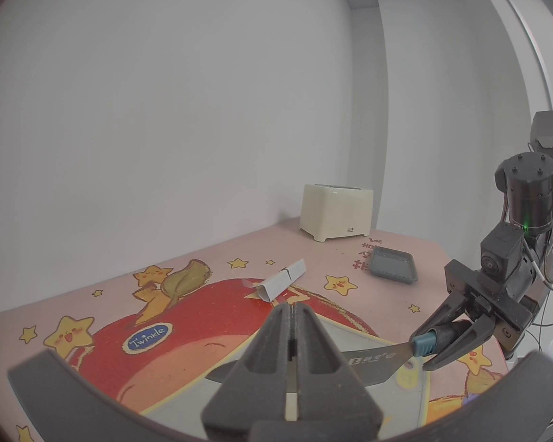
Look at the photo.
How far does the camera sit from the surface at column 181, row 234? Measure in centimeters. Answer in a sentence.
The camera is separated from the surface at column 181, row 234 by 33.6cm.

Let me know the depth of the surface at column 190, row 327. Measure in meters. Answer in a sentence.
The camera is separated from the surface at column 190, row 327 by 0.178m.

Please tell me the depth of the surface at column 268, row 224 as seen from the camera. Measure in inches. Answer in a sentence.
The z-distance from the camera to the surface at column 268, row 224 is 22.9in.

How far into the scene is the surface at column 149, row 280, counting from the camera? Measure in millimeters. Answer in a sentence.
The surface at column 149, row 280 sits 246mm from the camera.

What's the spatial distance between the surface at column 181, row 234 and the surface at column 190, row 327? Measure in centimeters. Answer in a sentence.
The surface at column 181, row 234 and the surface at column 190, row 327 sit about 20.5cm from each other.

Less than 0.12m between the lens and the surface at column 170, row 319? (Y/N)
N

